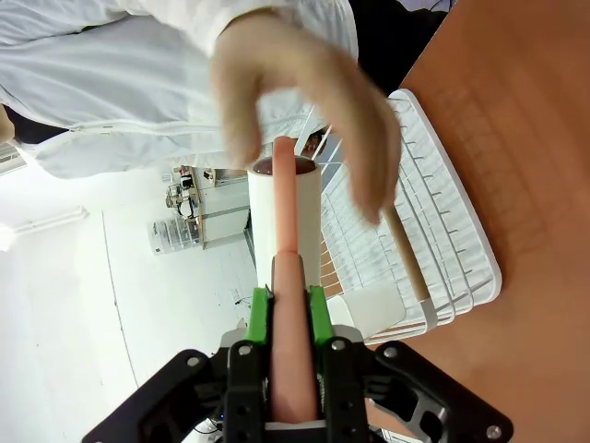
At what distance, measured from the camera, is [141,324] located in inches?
170.86

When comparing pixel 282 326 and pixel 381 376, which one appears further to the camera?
pixel 282 326

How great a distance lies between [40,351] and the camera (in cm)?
362.8

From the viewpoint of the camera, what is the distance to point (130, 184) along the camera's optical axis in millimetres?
4596

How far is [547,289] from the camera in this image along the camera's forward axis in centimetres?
29.1

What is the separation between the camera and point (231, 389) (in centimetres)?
8.9

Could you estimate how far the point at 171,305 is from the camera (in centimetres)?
460.4

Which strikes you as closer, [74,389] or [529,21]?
[529,21]

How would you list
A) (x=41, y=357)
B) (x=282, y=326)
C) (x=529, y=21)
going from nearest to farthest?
(x=282, y=326) → (x=529, y=21) → (x=41, y=357)

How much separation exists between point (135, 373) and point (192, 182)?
2.86 metres

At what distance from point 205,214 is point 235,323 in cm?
169.9

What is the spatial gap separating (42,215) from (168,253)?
86.44 inches

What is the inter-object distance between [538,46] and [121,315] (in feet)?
16.78

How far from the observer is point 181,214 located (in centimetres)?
483.2

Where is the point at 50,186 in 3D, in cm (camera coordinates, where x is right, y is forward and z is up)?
(-351.4, 384.5, 58.4)

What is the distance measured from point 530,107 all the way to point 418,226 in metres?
0.26

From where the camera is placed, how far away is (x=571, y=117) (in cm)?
22.7

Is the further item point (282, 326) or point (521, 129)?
point (521, 129)

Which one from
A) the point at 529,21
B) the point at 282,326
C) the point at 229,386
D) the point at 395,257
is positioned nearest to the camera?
the point at 229,386

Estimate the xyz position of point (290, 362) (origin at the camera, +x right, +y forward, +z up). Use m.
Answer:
(-0.002, 0.110, -0.047)

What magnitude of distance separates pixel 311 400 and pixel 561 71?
0.34 m

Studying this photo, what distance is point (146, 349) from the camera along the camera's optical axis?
4.23 metres

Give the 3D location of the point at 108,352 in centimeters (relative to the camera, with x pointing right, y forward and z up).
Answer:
(-267.6, 401.7, -177.3)
